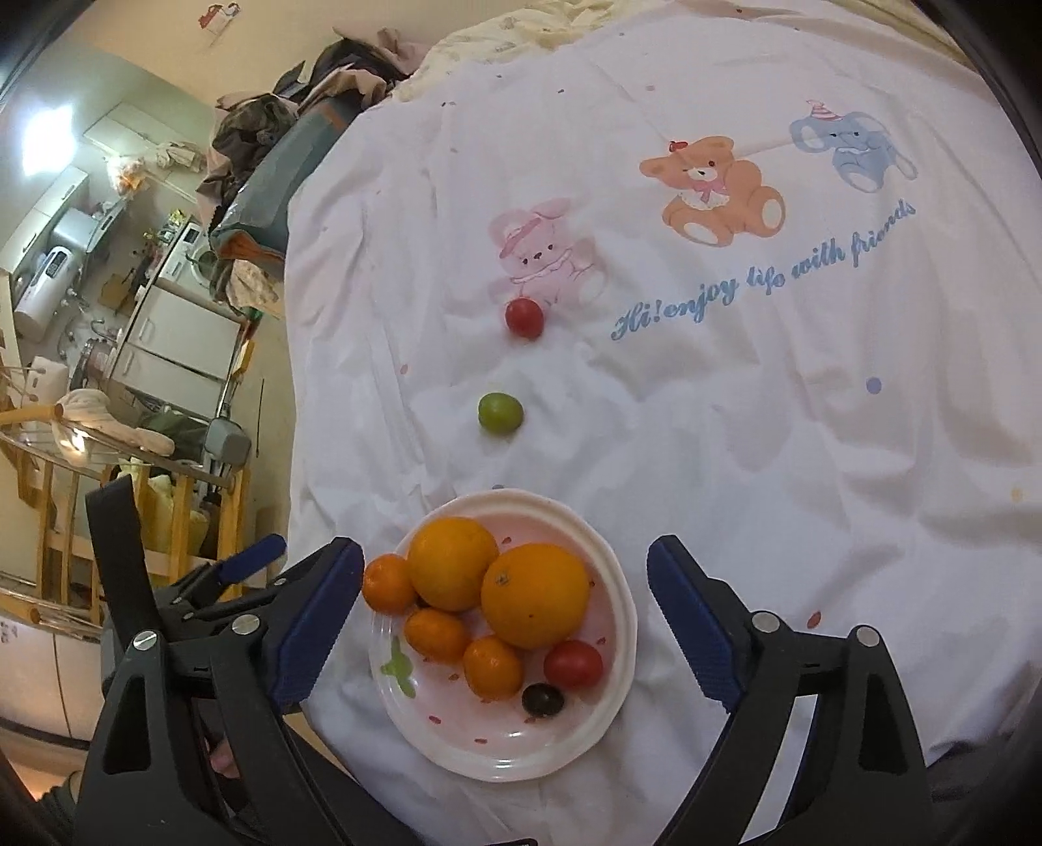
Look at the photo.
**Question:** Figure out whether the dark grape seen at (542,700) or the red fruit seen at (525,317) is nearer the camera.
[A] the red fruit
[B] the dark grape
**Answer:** [B] the dark grape

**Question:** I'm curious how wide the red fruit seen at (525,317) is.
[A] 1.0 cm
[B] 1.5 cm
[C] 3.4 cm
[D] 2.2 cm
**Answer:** [C] 3.4 cm

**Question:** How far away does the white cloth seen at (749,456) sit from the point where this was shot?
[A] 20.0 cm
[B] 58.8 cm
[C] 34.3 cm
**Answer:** [A] 20.0 cm

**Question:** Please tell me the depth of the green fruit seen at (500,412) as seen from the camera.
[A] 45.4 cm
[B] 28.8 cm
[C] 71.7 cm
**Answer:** [B] 28.8 cm

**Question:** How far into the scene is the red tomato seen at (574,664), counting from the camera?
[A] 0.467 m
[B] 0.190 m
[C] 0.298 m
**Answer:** [B] 0.190 m

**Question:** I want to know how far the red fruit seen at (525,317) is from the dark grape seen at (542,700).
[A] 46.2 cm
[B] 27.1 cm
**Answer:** [B] 27.1 cm

